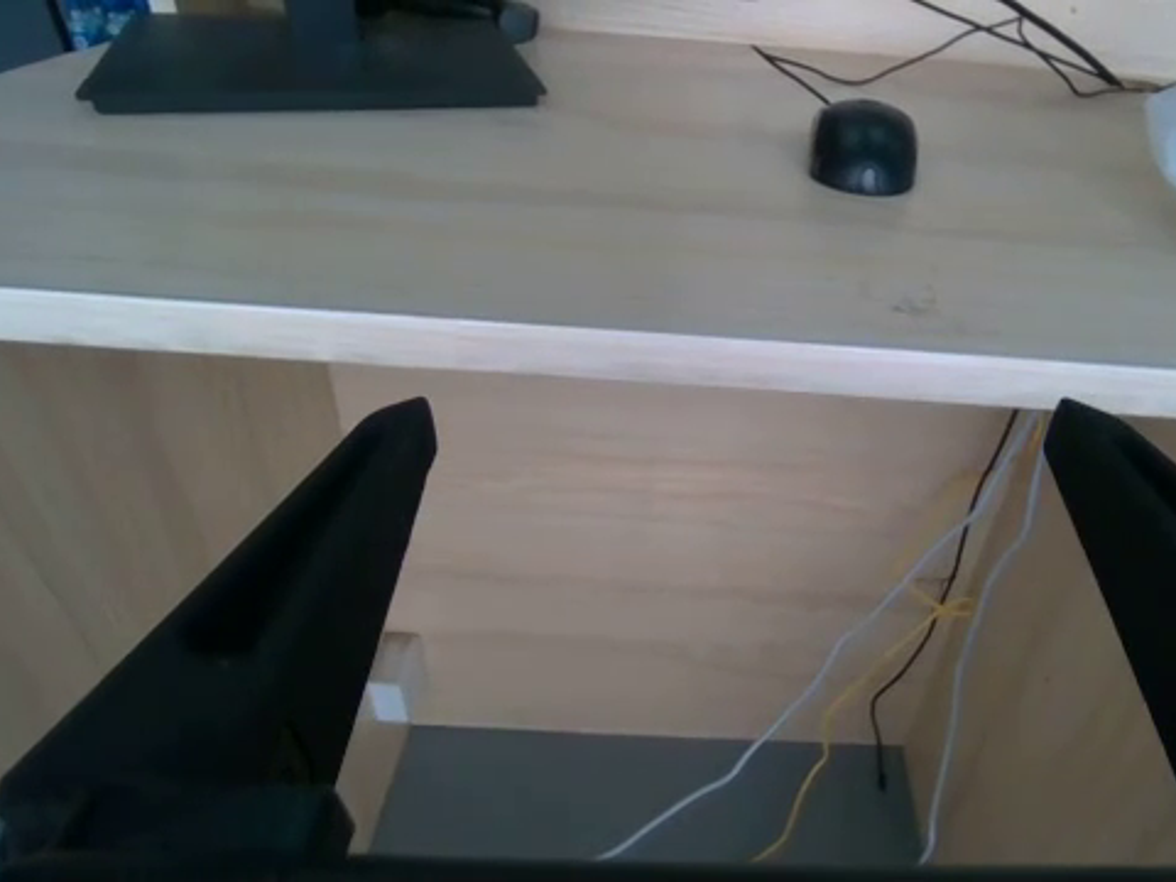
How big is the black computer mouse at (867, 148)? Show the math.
Actual size ≈ 4.7 cm
Opposite edges: (812, 148), (915, 148)
Size in pixels = 915 - 812 = 103 px
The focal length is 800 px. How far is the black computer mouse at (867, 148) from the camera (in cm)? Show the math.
Distance from the camera = focal length × actual size / size in pixels = 800 × 4.7 / 103 = 36.5 cm
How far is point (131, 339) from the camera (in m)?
0.256
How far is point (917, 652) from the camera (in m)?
1.005
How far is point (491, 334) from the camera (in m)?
0.254
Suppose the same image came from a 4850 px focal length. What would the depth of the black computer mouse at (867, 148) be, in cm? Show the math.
Distance from the camera = focal length × actual size / size in pixels = 4850 × 4.7 / 103 = 221.3 cm
